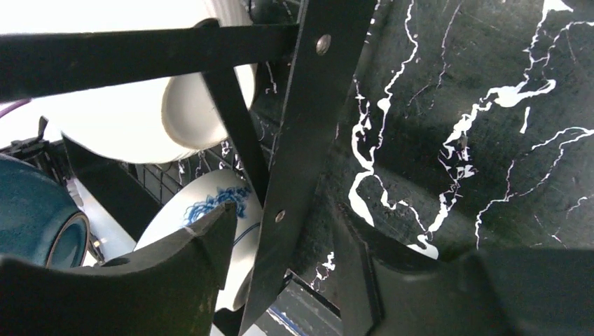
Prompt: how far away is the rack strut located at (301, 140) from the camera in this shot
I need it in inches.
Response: 5.6 inches

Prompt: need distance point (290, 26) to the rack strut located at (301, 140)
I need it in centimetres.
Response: 5.3 centimetres

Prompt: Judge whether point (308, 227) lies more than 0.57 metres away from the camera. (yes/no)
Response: no

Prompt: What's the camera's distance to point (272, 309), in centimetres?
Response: 32.6 centimetres

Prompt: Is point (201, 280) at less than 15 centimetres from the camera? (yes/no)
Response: yes

